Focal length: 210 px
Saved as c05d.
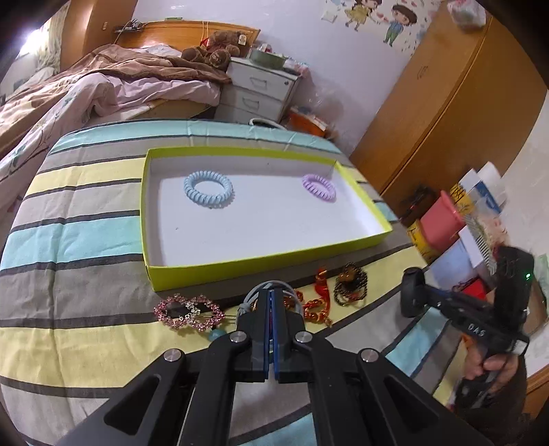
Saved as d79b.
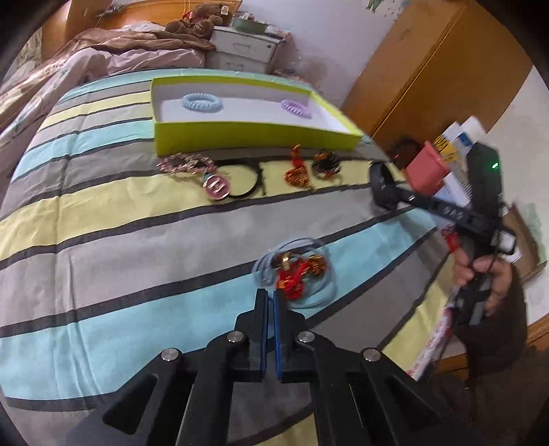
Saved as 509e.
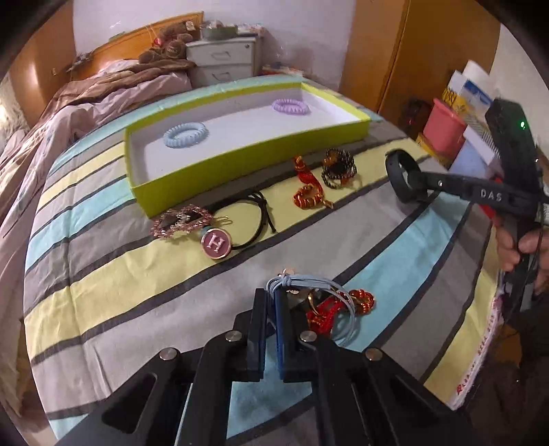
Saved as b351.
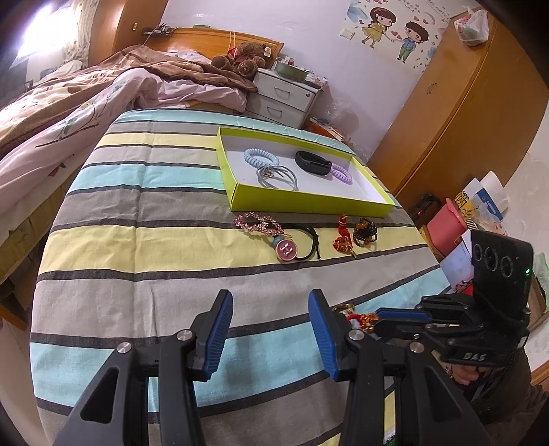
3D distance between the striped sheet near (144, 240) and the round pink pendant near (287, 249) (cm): 12.9
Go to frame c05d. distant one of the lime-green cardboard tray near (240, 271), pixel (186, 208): pixel (186, 208)
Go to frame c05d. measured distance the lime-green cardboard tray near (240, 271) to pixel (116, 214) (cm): 13.5
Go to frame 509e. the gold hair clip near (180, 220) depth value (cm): 14.6
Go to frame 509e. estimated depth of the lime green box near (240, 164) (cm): 17.0
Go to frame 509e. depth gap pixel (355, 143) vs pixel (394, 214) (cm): 6.2
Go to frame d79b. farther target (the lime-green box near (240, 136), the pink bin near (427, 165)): pink bin
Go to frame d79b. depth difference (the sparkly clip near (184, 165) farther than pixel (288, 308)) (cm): 5.7
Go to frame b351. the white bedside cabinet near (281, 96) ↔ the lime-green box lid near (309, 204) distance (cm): 117.4
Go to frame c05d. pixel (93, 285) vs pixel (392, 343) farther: pixel (392, 343)
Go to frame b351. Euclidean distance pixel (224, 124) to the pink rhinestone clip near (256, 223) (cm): 26.5
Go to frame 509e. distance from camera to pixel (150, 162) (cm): 19.4
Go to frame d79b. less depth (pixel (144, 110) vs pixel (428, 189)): pixel (144, 110)
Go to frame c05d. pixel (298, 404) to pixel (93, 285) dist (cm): 18.1
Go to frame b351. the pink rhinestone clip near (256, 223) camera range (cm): 21.4
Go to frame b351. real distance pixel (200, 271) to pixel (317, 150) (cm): 31.6
